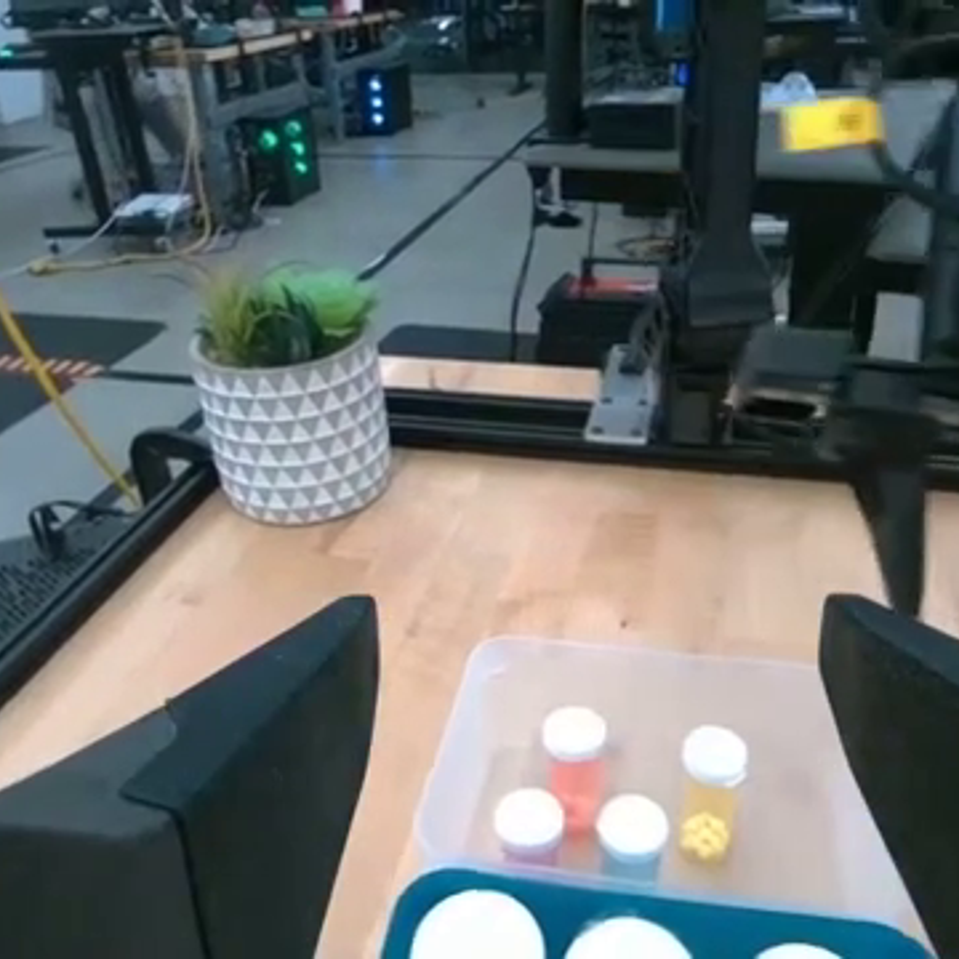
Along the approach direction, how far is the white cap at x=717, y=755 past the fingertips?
About 20.5 cm along the axis.
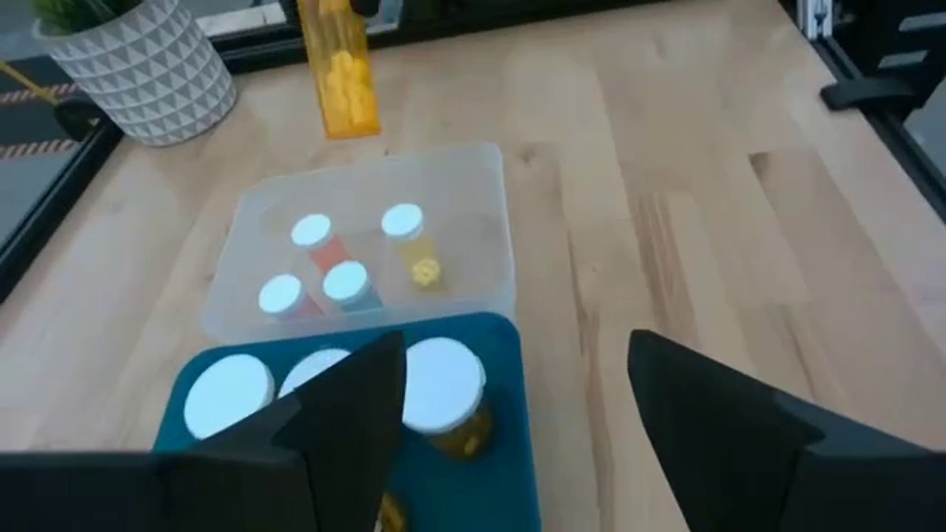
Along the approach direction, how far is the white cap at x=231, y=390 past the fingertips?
About 10.7 cm along the axis.
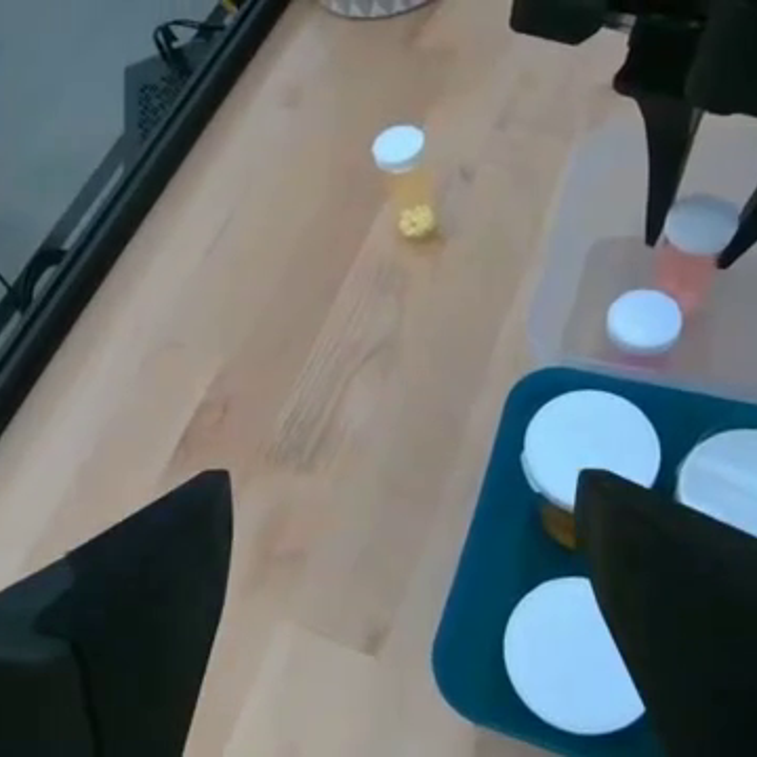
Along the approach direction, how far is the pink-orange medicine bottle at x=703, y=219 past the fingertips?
About 18.0 cm along the axis.
